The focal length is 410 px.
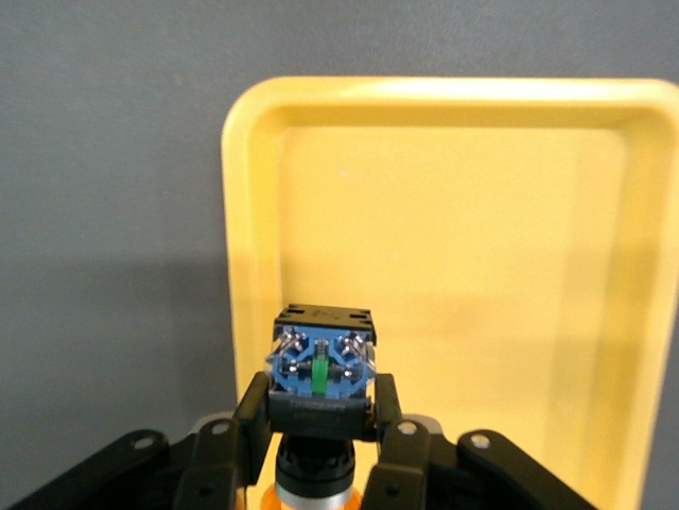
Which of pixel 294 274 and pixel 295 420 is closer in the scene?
pixel 295 420

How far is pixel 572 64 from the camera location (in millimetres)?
243

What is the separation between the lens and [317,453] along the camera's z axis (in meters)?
0.141

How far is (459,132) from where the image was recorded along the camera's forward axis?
0.250 m

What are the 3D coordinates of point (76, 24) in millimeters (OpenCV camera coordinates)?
(-158, -137, 242)

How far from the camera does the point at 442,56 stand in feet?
0.796

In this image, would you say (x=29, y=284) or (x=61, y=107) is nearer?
(x=61, y=107)

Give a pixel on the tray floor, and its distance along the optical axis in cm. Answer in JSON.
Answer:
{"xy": [477, 235], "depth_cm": 26.4}

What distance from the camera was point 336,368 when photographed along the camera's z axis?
0.137 metres

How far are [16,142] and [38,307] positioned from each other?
0.110 metres

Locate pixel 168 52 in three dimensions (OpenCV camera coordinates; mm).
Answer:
(-105, -122, 244)

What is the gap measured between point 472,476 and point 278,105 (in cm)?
19.3

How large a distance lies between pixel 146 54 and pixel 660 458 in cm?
44.8

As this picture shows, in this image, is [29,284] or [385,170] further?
[29,284]

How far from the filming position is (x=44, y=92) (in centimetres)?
25.0

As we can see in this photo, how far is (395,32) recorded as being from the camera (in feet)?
0.788

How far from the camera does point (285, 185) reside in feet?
0.843

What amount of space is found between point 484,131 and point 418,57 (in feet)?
0.194
